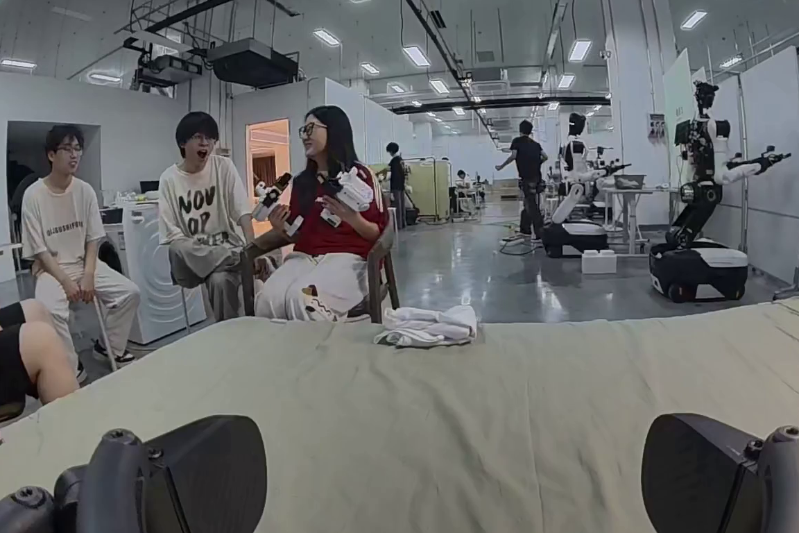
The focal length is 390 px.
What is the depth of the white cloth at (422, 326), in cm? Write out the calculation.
Actual size ≈ 22.1 cm
Endpoints: (384, 328), (477, 324)
Size in the image = √((477 - 384)² + (328 - 324)²) = 93 px
Depth = focal length · actual size / size in the image = 390 · 22.1 / 93 = 92.7 cm
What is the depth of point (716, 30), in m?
6.022
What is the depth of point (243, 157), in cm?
706.7
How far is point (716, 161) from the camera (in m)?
2.227
